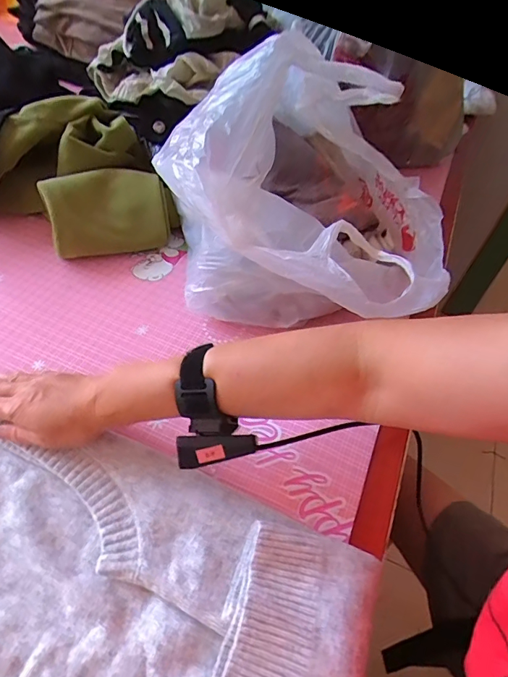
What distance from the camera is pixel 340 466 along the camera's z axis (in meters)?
0.449

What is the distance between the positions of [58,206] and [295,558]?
49.0 cm

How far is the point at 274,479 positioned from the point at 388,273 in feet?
0.887

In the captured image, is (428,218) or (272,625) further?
(428,218)

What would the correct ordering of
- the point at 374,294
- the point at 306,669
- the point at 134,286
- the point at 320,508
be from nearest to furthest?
the point at 306,669, the point at 320,508, the point at 374,294, the point at 134,286

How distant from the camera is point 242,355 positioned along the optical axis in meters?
0.355

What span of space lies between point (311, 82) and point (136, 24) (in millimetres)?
363

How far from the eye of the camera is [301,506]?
1.367ft

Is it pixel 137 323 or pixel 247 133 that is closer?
pixel 247 133

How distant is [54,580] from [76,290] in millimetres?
339

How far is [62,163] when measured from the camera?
0.615 meters

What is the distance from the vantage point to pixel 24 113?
58.0 cm

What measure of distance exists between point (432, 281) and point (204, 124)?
290mm

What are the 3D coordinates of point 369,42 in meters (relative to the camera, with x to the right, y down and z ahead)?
(0.151, -0.387, 0.570)

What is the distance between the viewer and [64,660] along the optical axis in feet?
1.047

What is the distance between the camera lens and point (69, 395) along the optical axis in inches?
15.45

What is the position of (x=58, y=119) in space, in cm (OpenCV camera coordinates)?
(-26.8, -30.1, 60.0)

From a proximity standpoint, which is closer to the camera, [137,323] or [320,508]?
[320,508]

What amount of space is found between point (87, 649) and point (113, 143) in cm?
59.5

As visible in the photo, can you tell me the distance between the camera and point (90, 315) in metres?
0.539

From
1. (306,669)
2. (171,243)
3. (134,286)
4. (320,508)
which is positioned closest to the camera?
(306,669)

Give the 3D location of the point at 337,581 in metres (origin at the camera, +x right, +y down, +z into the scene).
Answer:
(0.066, 0.192, 0.346)

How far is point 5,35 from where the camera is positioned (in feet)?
3.394
